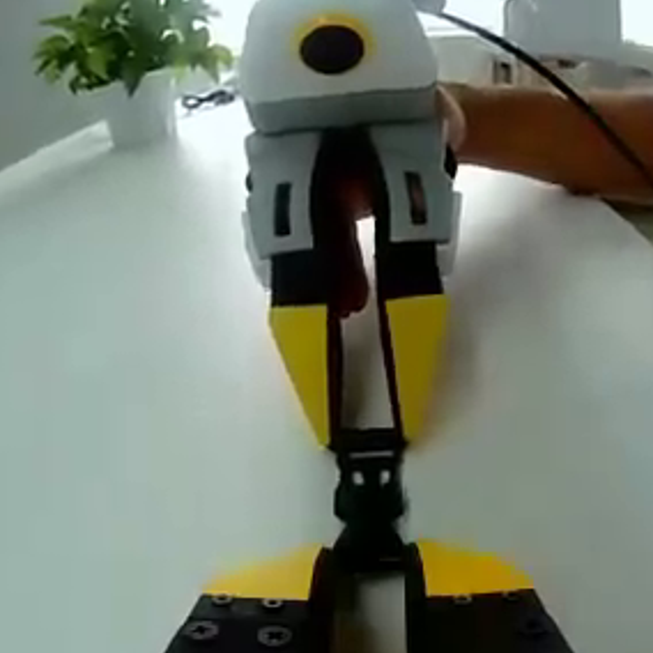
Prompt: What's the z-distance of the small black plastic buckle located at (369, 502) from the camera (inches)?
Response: Depth: 5.4 inches.

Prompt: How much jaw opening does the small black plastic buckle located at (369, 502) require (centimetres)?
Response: About 2.1 centimetres across.

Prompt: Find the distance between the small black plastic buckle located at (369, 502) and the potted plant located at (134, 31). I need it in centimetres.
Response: roughly 83.0 centimetres

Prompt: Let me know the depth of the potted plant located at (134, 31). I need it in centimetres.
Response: The potted plant located at (134, 31) sits about 65.2 centimetres away.

